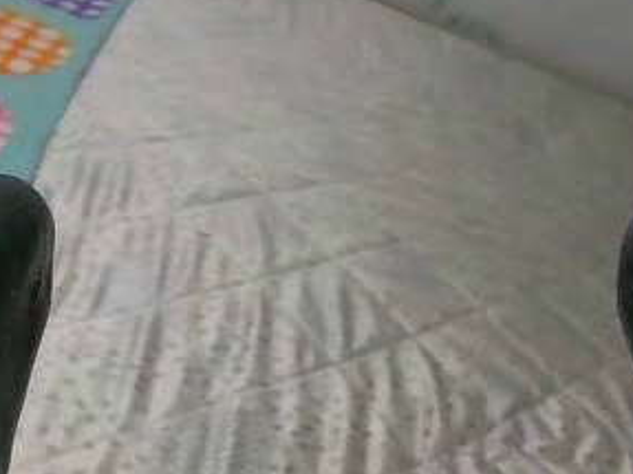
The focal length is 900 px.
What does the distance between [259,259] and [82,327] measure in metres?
0.176

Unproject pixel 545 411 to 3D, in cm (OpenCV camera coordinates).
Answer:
(17.9, 13.5, 71.9)

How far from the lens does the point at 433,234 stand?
0.864m

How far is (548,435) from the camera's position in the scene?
69.8 centimetres

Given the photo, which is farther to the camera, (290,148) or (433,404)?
(290,148)

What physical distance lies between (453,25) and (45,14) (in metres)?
0.702

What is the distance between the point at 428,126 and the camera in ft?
3.452

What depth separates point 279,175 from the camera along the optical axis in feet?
2.741

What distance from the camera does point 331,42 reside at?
3.732 ft

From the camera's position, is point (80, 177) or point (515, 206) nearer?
point (80, 177)

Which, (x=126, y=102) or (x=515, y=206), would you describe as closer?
(x=126, y=102)

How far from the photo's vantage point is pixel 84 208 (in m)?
0.688

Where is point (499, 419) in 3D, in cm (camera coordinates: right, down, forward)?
(13.7, 13.7, 68.9)

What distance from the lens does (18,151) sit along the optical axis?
708 millimetres

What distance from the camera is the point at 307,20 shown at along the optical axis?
115.7 cm

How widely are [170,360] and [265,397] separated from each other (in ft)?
0.224

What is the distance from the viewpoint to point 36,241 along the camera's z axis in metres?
0.092

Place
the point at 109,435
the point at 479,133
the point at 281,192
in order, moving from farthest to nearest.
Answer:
the point at 479,133
the point at 281,192
the point at 109,435

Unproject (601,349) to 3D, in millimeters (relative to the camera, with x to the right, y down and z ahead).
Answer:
(255, 100, 823)

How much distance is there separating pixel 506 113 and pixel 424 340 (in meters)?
0.541

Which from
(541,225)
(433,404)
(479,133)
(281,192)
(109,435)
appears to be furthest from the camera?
(479,133)

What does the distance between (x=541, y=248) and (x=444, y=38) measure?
1.621ft

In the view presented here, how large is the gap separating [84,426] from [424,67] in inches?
31.31
